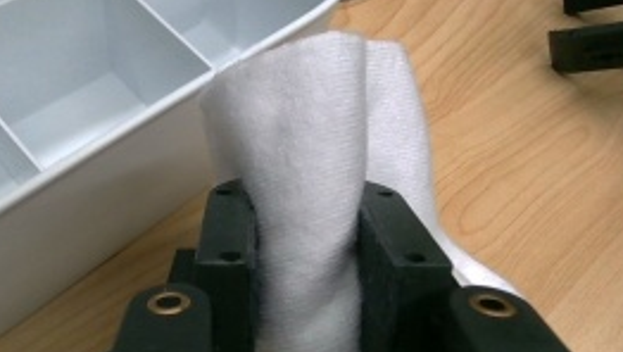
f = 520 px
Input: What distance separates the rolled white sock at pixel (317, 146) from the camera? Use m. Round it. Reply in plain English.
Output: From the lens, the rolled white sock at pixel (317, 146) is about 0.09m away.
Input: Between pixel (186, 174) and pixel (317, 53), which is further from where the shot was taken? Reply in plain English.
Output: Of the two, pixel (317, 53) and pixel (186, 174), the farther is pixel (186, 174).
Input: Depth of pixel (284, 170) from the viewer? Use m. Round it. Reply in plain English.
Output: Looking through the camera, pixel (284, 170) is about 0.09m away.
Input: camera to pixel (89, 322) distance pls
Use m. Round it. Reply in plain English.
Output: Pixel (89, 322) lies at roughly 0.22m from the camera.
